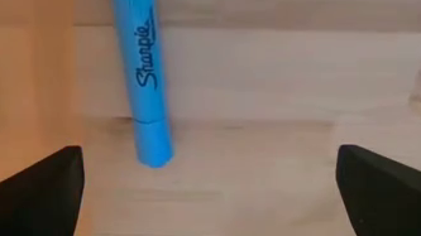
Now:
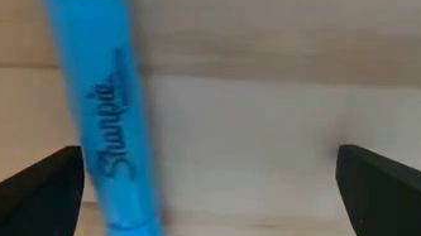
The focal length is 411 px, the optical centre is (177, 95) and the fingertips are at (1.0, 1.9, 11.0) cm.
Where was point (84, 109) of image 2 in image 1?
[130, 41]
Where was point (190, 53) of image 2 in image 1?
[190, 13]
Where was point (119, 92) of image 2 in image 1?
[151, 32]
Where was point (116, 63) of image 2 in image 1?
[150, 15]
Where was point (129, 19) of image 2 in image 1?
out of view
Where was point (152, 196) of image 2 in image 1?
[165, 104]
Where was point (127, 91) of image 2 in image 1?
[154, 32]
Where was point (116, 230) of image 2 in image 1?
[141, 123]
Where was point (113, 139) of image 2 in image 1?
[146, 60]
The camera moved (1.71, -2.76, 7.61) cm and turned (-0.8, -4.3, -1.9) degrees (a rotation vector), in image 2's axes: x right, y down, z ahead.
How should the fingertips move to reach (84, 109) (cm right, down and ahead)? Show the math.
Same point in image 1: (130, 41)
Lens distortion: small
With the camera's turn undone = (130, 41) rotated by (0.8, 4.3, 1.9) degrees = (163, 34)
Parallax in x = 163 − 84 = 79 px
Pixels from centre = 163 − 177 = -14 px
Depth = (focal length × move right − pixels from centre × move ahead) / parallax = (411 × 1.71 − (-14) × 7.61) / 79 = (702.81 − (-106.54)) / 79 = 809.35 / 79 = 10.2 cm
Right of the camera = (x − centre x) × depth / focal length = (84 − 177) × 10.2 / 411 = -2.3 cm
Down from the camera = (y − centre y) × depth / focal length = (109 − 95) × 10.2 / 411 = 0.3 cm
From the fingertips = (right, down, depth) − fingertips = (-2.3, 0.3, 10.2) − (1.0, 1.9, 11.0) = (-3.3, -1.6, -0.8) cm
Between the fingers? maybe
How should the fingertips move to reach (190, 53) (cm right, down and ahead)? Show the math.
Same point in image 1: (190, 13)
Lens distortion: small
With the camera's turn undone = (190, 13) rotated by (0.8, 4.3, 1.9) degrees = (224, 8)
Parallax in y = 8 − 53 = -45 px
Pixels from centre = 8 − 95 = -87 px
Depth = (focal length × move down − pixels from centre × move ahead) / parallax = (411 × (-2.76) − (-87) × 7.61) / (-45) = (-1134.36 − (-662.07)) / (-45) = -472.29 / (-45) = 10.5 cm
Right of the camera = (x − centre x) × depth / focal length = (190 − 177) × 10.5 / 411 = 0.3 cm
Down from the camera = (y − centre y) × depth / focal length = (53 − 95) × 10.5 / 411 = -1.1 cm
From the fingertips = (right, down, depth) − fingertips = (0.3, -1.1, 10.5) − (1.0, 1.9, 11.0) = (-0.7, -3.0, -0.5) cm
Between the fingers? no
